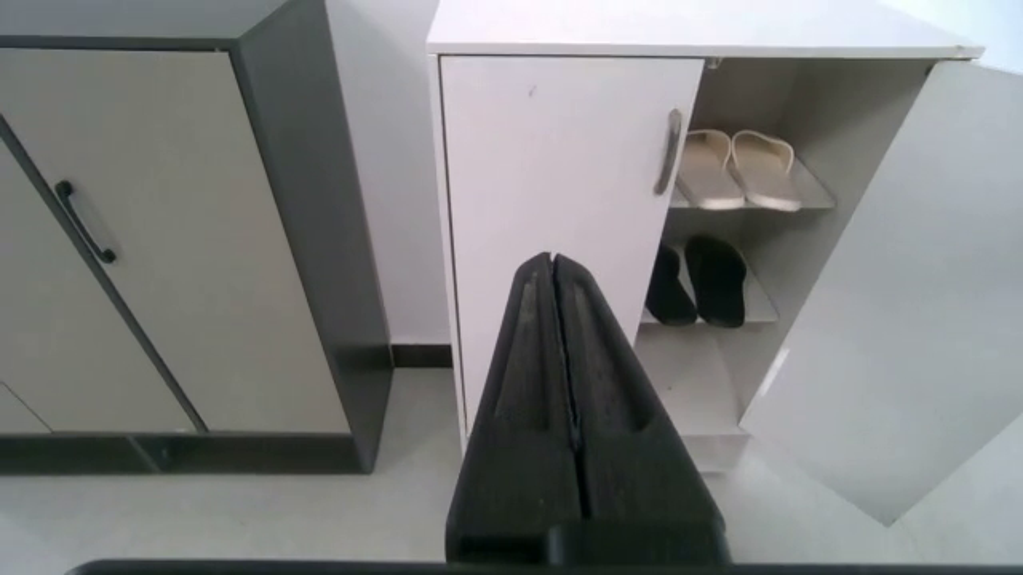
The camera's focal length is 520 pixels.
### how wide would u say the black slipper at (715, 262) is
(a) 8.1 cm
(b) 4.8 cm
(a)

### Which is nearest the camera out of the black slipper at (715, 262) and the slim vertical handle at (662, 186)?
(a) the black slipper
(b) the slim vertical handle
(b)

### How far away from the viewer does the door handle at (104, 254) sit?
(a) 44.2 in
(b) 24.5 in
(b)

